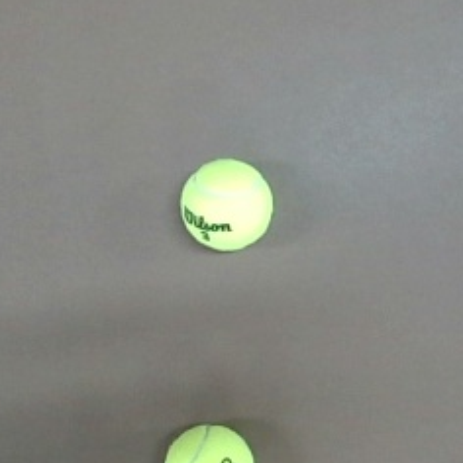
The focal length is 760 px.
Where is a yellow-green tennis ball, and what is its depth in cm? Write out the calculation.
Location: (226, 197)
Edge pixels: (226, 159), (226, 250)
Span in the image = 250 - 159 = 91 px
Physical span ~ 6.5 cm
Depth = focal length * physical span / span in the image = 760 * 6.5 / 91 = 54.3 cm
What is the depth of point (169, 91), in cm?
59.9
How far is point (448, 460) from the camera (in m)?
0.600
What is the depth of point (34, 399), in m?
0.604
